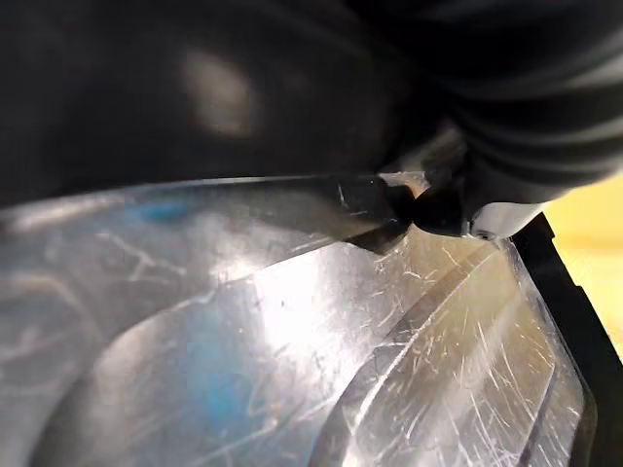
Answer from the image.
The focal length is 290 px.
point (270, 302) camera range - 8.4 centimetres
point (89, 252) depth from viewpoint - 6.2 centimetres
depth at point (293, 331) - 8.7 centimetres
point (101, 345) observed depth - 6.0 centimetres
